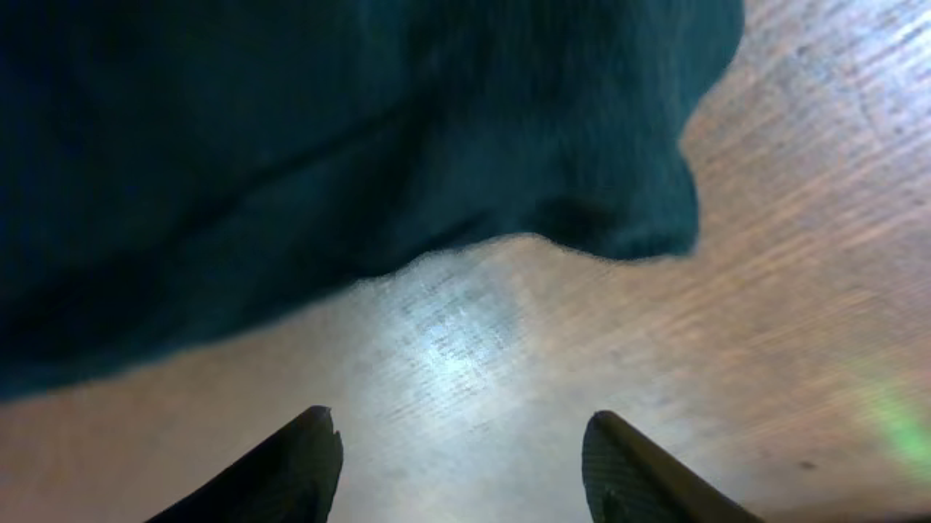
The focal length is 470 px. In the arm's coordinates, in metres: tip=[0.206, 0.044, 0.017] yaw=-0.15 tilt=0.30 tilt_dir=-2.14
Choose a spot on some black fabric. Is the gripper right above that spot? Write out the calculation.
Black fabric: at (259, 146)
Spot straight below the gripper: (476, 327)
Error right in the picture ≈ -0.042 m
Error up in the picture ≈ 0.047 m
Picture right, in the arm's axes = (cos(yaw), sin(yaw)) = (cos(-0.15), sin(-0.15)) = (0.989, -0.149)
Picture up, in the arm's axes = (-sin(yaw), cos(yaw)) = (0.149, 0.989)
Move = error right × picture right + error up × picture up = -0.042 × (0.989, -0.149) + 0.047 × (0.149, 0.989) = (-0.035, 0.053) m
New position = tip + move = (0.206, 0.044) + (-0.035, 0.053) = (0.171, 0.097) m
Length of the move = √((-0.035)² + 0.053²) = 0.064 m
Lined up (within 0.02 m)? 0.064 ≥ 0.02, so no
